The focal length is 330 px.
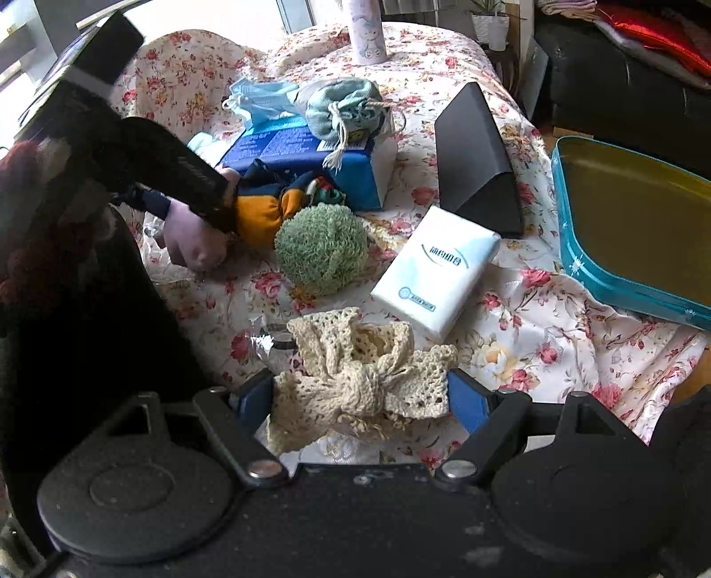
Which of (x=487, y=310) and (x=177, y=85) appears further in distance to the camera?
(x=177, y=85)

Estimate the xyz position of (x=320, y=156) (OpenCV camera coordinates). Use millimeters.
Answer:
(-32, -101, 229)

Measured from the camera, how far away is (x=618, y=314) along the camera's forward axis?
18.8cm

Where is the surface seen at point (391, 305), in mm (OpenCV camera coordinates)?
(16, 7, 186)

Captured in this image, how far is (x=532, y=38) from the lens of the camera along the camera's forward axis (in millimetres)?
786

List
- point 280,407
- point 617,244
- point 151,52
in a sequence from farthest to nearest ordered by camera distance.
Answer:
point 151,52
point 617,244
point 280,407

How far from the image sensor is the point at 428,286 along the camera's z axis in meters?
0.181

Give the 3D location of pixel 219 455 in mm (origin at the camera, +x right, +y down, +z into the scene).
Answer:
(-31, 35, 60)

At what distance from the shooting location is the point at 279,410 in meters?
0.114

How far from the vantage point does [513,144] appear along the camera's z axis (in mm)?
287

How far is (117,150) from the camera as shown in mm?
118

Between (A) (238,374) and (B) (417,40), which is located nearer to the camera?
(A) (238,374)

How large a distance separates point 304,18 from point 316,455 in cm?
154.0

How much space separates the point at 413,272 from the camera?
0.614 ft

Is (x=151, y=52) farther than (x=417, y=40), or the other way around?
(x=417, y=40)

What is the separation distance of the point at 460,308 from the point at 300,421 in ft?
0.351

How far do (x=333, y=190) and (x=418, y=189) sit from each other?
0.255 ft

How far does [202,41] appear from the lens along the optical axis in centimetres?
42.1

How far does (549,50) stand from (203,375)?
113.2 cm

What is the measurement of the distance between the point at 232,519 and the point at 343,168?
22.6 centimetres

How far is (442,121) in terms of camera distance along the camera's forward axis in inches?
11.35

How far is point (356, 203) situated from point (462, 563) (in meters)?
0.250

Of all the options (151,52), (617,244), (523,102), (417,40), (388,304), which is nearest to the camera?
(388,304)
